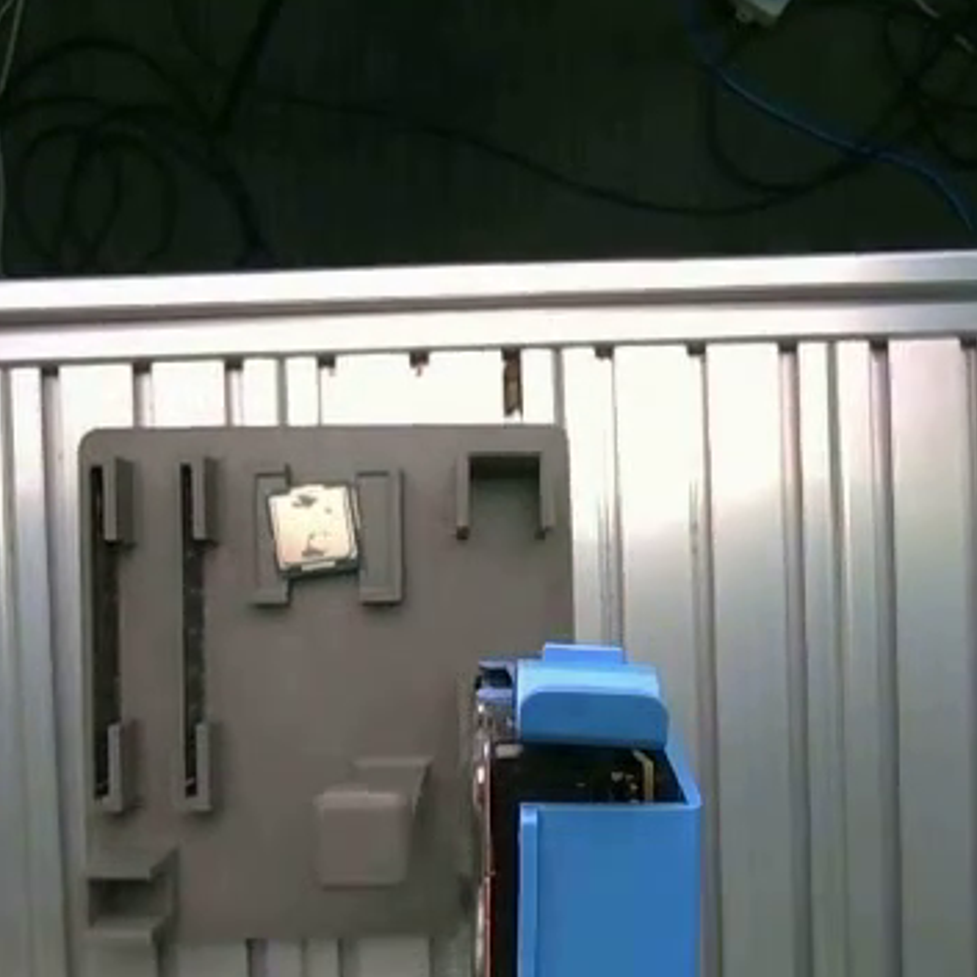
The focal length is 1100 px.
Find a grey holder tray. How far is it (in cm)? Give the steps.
Position in the image: (283, 643)
Edge pixels: (326, 427), (326, 934)
Size in the image = 934 - 427 = 507 px
True size ≈ 21.7 cm
Depth = focal length × true size / size in the image = 1100 × 21.7 / 507 = 47.1 cm
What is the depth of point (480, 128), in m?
1.309
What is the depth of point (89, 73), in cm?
130.5
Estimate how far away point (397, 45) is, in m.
1.304
